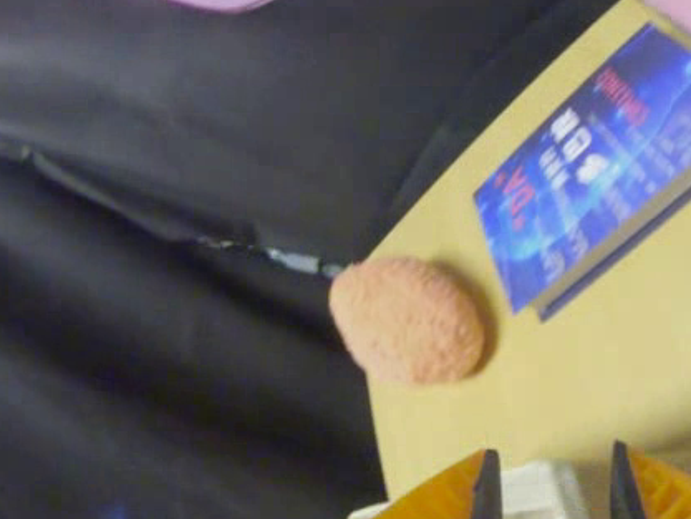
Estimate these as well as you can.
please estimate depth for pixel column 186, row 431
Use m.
0.671 m
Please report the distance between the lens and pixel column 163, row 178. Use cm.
80.4 cm
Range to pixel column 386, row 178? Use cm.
82.2 cm
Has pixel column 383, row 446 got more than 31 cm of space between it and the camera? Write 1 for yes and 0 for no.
1
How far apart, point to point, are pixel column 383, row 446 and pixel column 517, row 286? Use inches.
13.3 in
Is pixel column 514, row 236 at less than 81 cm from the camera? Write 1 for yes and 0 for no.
1
